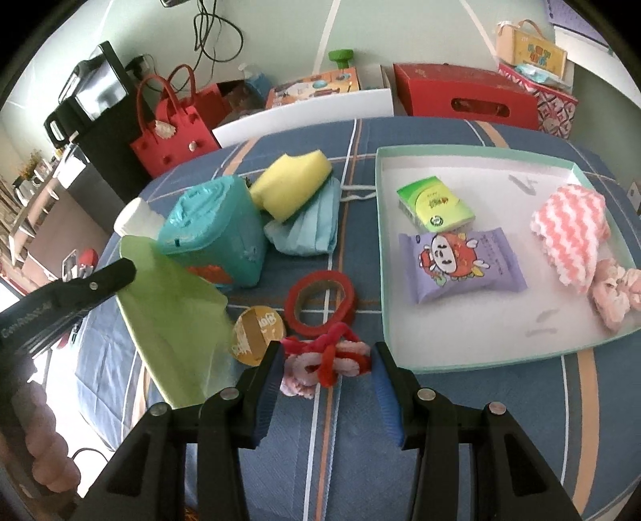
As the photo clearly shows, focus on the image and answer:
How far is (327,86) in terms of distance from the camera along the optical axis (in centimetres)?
43.5

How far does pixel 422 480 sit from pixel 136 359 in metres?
0.311

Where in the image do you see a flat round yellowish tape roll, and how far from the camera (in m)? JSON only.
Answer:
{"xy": [259, 335], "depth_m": 0.183}

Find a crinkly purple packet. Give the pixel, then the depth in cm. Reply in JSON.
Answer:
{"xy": [457, 265], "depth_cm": 15.6}

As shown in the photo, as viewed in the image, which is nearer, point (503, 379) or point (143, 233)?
point (503, 379)

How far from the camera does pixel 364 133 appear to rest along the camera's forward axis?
1.075 ft

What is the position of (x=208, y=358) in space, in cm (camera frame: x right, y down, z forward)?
(-8.8, 5.8, 16.7)

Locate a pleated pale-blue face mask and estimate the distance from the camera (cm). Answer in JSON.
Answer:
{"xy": [309, 229], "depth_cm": 21.3}

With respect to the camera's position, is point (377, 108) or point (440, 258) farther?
point (377, 108)

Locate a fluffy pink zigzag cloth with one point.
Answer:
(569, 233)

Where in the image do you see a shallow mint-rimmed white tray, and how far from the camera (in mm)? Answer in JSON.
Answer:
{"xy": [461, 367], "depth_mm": 128}

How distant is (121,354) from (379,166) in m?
0.391

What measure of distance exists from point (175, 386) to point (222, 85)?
705mm

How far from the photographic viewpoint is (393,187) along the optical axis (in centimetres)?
24.3

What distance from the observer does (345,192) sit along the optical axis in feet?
0.855

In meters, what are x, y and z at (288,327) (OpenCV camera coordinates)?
(-0.028, 0.035, 0.192)

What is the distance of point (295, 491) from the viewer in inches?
5.05

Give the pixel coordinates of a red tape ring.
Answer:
(321, 301)

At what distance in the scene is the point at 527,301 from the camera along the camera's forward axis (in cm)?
14.9

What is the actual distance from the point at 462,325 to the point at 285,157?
250mm

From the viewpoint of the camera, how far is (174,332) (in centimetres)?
15.5

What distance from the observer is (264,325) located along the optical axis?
0.187 meters

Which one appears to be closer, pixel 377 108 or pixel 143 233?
pixel 143 233
